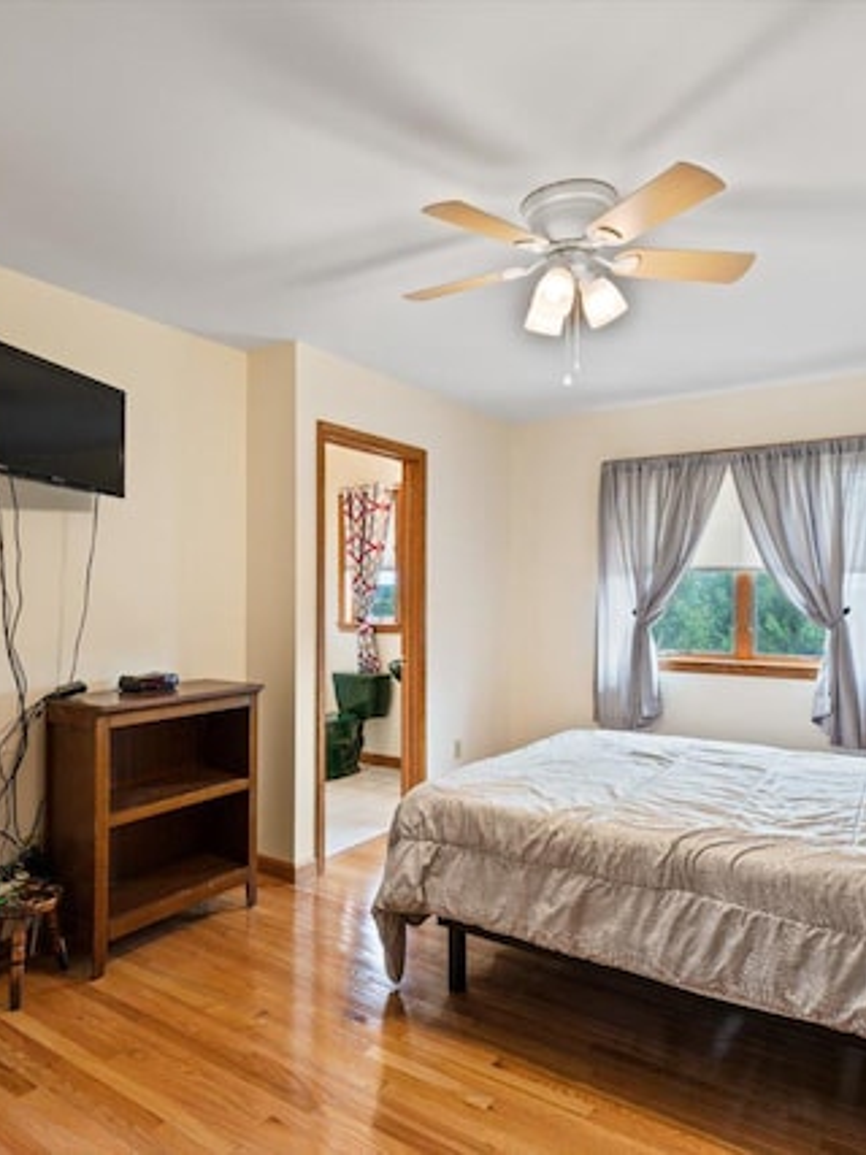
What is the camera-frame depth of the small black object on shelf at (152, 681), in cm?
307.8
